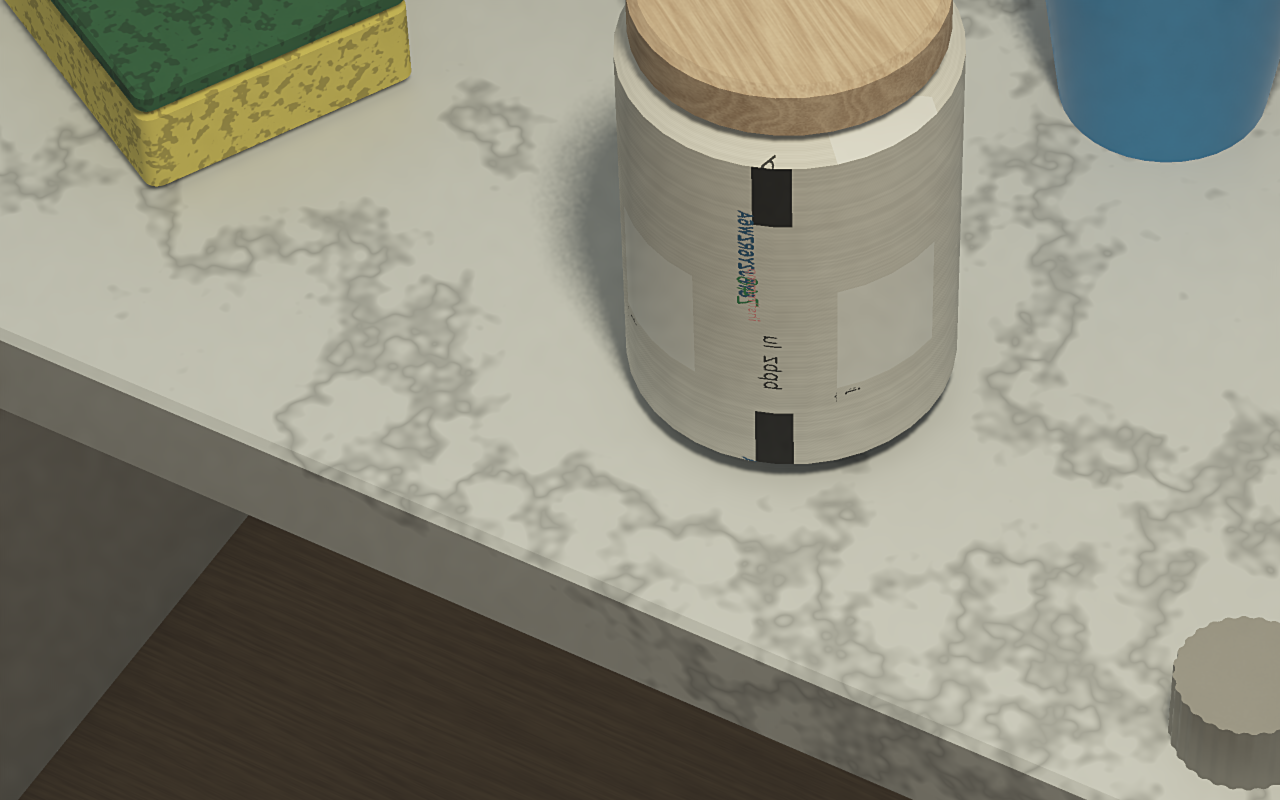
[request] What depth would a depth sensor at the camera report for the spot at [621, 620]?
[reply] 109.7 cm, roughly.
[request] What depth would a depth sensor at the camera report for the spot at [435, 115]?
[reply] 119.4 cm, roughly.
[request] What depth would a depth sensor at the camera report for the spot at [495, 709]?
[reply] 190.8 cm, roughly.
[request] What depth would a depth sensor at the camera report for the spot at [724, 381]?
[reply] 109.2 cm, roughly.
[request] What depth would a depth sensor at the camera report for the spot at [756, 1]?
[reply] 104.3 cm, roughly.
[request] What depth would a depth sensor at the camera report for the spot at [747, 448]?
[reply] 110.6 cm, roughly.
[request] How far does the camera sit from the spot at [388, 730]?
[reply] About 190.3 cm.
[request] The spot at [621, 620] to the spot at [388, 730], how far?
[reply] I get 81.5 cm.
